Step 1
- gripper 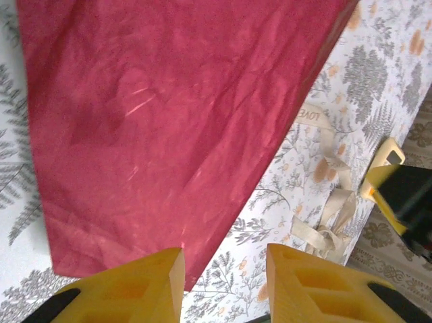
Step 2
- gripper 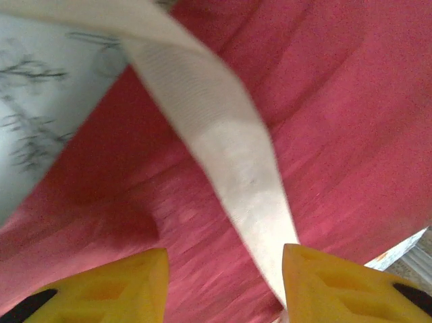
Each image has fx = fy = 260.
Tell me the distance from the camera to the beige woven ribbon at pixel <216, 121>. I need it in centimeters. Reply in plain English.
The beige woven ribbon at pixel <216, 121> sits about 8.4 cm away.
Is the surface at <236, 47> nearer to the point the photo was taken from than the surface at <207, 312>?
yes
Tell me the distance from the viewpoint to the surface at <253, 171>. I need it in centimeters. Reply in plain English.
It's about 10.1 cm away.
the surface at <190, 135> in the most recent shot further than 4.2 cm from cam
yes
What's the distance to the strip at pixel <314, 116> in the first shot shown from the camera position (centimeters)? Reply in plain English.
Somewhere near 32.7 cm.
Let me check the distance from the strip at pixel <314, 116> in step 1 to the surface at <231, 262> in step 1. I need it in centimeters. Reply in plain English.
approx 20.8 cm
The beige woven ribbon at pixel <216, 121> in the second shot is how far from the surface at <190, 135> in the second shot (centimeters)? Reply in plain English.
Straight line: 1.0 cm.
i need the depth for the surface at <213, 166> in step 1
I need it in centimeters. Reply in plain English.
Approximately 20.4 cm.
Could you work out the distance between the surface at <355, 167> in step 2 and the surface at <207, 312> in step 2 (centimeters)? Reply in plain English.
My estimate is 11.3 cm.
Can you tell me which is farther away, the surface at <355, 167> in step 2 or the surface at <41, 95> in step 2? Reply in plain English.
The surface at <355, 167> in step 2, it's more distant.
